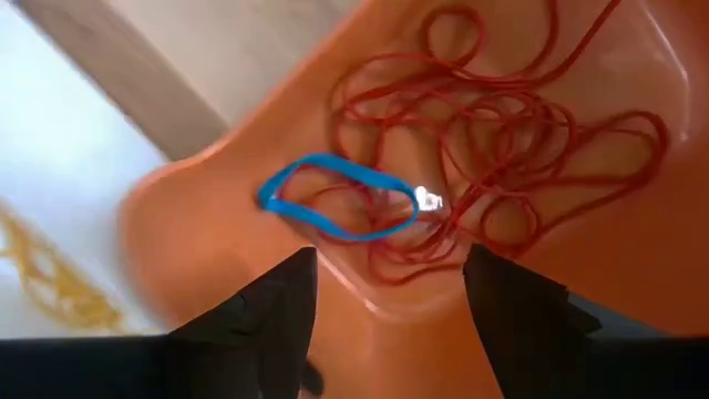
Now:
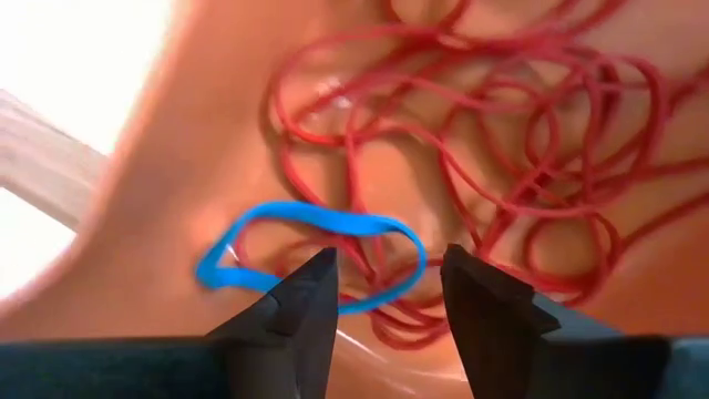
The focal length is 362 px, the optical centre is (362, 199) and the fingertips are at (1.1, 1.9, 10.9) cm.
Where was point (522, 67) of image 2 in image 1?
[498, 98]
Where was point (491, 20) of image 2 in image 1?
[486, 67]
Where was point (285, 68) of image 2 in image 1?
[355, 68]
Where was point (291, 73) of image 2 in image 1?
[358, 73]
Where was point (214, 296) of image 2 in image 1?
[261, 215]
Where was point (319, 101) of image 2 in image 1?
[369, 94]
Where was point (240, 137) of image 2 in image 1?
[311, 107]
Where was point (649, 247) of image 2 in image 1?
[558, 232]
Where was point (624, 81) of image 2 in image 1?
[556, 120]
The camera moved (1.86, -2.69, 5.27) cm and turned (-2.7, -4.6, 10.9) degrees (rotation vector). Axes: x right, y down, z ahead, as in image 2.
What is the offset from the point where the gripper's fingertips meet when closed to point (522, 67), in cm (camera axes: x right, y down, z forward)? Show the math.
Same point in image 1: (498, 98)
Lens distortion: small
Corrected for the turn = (498, 98) rotated by (2.7, 4.6, -10.9) degrees = (510, 48)
Disparity in y = 48 − 67 = -19 px
Pixels from centre = 48 − 199 = -151 px
Depth = (focal length × move down − pixels from centre × move ahead) / disparity = (362 × (-2.69) − (-151) × 5.27) / (-19) = (-973.78 − (-795.77)) / (-19) = -178.01 / (-19) = 9.4 cm
Right of the camera = (x − centre x) × depth / focal length = (522 − 362) × 9.4 / 362 = 4.2 cm
Down from the camera = (y − centre y) × depth / focal length = (67 − 199) × 9.4 / 362 = -3.4 cm
From the fingertips = (right, down, depth) − fingertips = (4.2, -3.4, 9.4) − (1.1, 1.9, 10.9) = (3.1, -5.3, -1.5) cm
Would the fingertips close on that exact spot? no
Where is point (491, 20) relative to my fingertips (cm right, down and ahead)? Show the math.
Same point in image 1: (486, 67)
Lens distortion: small
Corrected for the turn = (486, 67) rotated by (2.7, 4.6, -10.9) degrees = (492, 18)
Disparity in y = 18 − 20 = -2 px, too small to triangulate
Estimated depth ≈ 9.1 cm
Right of the camera = (x − centre x) × depth / focal length = (491 − 362) × 9.1 / 362 = 3.2 cm
Down from the camera = (y − centre y) × depth / focal length = (20 − 199) × 9.1 / 362 = -4.5 cm
From the fingertips = (right, down, depth) − fingertips = (3.2, -4.5, 9.1) − (1.1, 1.9, 10.9) = (2.1, -6.4, -1.8) cm
Would the fingertips close on that exact spot? no
